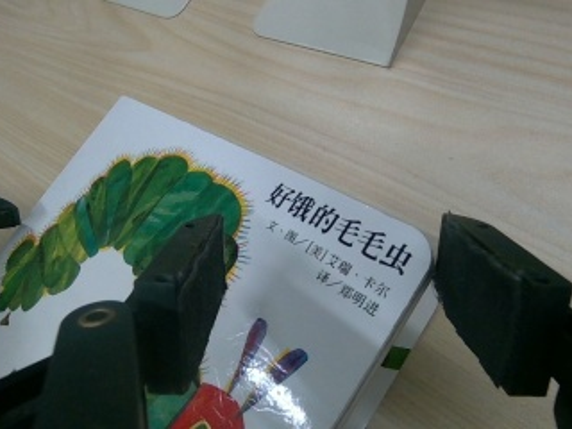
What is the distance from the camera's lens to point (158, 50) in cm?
23.2

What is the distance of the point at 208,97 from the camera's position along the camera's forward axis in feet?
0.687

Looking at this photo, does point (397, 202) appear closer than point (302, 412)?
No

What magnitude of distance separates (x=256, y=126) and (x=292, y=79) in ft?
0.100

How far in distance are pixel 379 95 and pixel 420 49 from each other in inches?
1.21

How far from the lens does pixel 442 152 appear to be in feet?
0.536

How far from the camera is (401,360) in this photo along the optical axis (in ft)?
0.467

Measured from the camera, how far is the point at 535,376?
68 mm

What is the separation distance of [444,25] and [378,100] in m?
0.050

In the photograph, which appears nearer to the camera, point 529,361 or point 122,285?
point 529,361

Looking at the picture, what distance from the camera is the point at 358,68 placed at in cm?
18.9

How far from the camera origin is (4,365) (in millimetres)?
173

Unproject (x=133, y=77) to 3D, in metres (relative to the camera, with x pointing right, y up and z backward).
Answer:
(-0.090, 0.081, -0.230)

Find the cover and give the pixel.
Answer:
(338, 254)

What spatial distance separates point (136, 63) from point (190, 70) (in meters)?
0.039

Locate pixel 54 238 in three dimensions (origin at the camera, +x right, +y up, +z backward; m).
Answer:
(-0.111, -0.012, -0.189)

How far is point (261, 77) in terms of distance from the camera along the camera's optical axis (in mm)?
204

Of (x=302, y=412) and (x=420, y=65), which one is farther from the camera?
(x=420, y=65)
